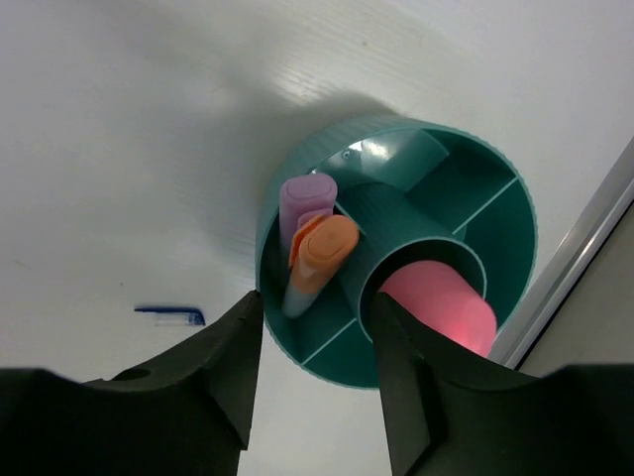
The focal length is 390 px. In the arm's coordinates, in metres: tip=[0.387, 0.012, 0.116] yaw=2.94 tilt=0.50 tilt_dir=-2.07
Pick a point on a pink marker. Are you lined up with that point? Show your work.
Pink marker: at (428, 288)
Going straight down, the gripper lands at: (312, 283)
Gap right in the image ~ 0.042 m
Gap up in the image ~ 0.004 m
Image right, in the arm's axes = (cos(yaw), sin(yaw)) = (cos(2.94), sin(2.94)) = (-0.980, 0.200)
Image up, in the arm's axes = (-sin(yaw), cos(yaw)) = (-0.200, -0.980)
Move = gap right * image right + gap up * image up = 0.042 * (-0.980, 0.200) + 0.004 * (-0.200, -0.980) = (-0.042, 0.004) m
New position = tip + move = (0.387, 0.012) + (-0.042, 0.004) = (0.345, 0.016) m
Distance to move = sqrt((-0.042)**2 + 0.004**2) = 0.042 m
Lined up (within 0.02 m)? 0.042 >= 0.02, so no
